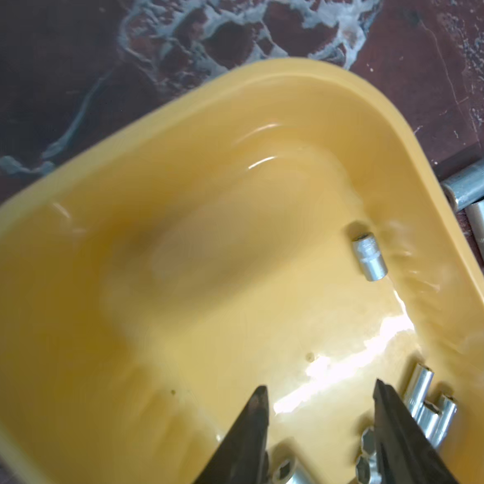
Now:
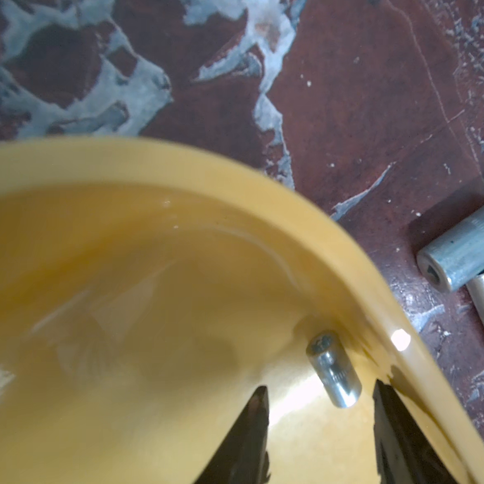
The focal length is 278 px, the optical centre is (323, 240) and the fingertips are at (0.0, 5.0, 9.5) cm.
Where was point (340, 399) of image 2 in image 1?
[374, 272]
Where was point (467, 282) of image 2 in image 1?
[468, 206]
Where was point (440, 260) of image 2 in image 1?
[451, 186]
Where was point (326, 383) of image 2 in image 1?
[364, 261]
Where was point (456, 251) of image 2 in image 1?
[462, 182]
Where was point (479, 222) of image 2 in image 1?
[477, 166]
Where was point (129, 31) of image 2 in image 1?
[271, 28]
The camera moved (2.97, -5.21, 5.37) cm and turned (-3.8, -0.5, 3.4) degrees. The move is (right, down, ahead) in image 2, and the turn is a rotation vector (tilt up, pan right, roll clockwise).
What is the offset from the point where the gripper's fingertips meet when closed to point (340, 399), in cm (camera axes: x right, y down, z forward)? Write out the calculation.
In image 1: (374, 272)
Lens distortion: small
With the camera's turn undone = (374, 272) rotated by (3.8, 0.5, -3.4) degrees = (378, 250)
Parallax in y = 250 − 399 = -149 px
Pixels from centre = 250 − 240 = 10 px
Depth = (focal length × move down − pixels from centre × move ahead) / parallax = (278 × (-5.21) − 10 × 5.37) / (-149) = (-1448.38 − 53.7) / (-149) = -1502.08 / (-149) = 10.1 cm
Right of the camera ≈ 0.6 cm
Down from the camera ≈ 5.4 cm
Offset = (right, down, depth) − fingertips = (0.6, 5.4, 10.1) − (0.0, 5.0, 9.5) = (0.6, 0.4, 0.6) cm
Would the fingertips close on that exact spot? yes
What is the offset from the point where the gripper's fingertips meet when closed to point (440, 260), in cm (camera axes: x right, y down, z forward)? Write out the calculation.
In image 1: (451, 186)
Lens distortion: small
With the camera's turn undone = (451, 186) rotated by (3.8, 0.5, -3.4) degrees = (452, 159)
Parallax in y = 159 − 260 = -101 px
Pixels from centre = 159 − 240 = -81 px
Depth = (focal length × move down − pixels from centre × move ahead) / parallax = (278 × (-5.21) − (-81) × 5.37) / (-101) = (-1448.38 − (-434.97)) / (-101) = -1013.41 / (-101) = 10.0 cm
Right of the camera = (x − centre x) × depth / focal length = (440 − 323) × 10.0 / 278 = 4.2 cm
Down from the camera = (y − centre y) × depth / focal length = (260 − 240) × 10.0 / 278 = 0.7 cm
Offset = (right, down, depth) − fingertips = (4.2, 0.7, 10.0) − (0.0, 5.0, 9.5) = (4.2, -4.3, 0.5) cm
Would the fingertips close on that exact spot? no
